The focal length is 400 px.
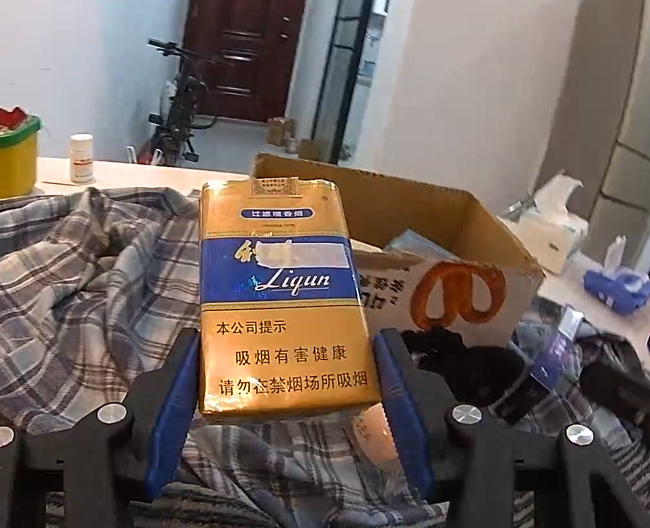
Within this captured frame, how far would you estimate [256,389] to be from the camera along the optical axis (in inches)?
4.18

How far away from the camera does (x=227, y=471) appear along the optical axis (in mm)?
173

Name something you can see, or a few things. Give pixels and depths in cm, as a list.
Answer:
- plaid shirt (30, 287): 22.5 cm

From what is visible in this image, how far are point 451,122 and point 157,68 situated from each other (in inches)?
85.45

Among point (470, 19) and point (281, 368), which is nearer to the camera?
point (281, 368)

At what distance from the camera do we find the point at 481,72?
155.3 cm

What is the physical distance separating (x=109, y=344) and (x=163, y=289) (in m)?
0.104

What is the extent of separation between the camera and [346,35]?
249.6 cm

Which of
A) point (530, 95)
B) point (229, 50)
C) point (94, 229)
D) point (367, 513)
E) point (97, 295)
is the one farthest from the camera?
point (229, 50)

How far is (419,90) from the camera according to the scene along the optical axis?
5.101ft

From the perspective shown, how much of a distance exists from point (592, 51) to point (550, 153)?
1.965ft

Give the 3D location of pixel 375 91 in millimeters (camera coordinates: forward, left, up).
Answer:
(1718, -245, 795)

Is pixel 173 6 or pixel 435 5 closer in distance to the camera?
pixel 435 5

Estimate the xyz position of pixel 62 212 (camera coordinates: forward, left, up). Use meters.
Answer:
(0.313, 0.246, 0.045)

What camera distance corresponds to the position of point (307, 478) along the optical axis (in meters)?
0.179

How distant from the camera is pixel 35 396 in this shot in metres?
0.172

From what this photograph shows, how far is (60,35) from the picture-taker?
0.885 m

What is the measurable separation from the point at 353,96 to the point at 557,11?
1.476m
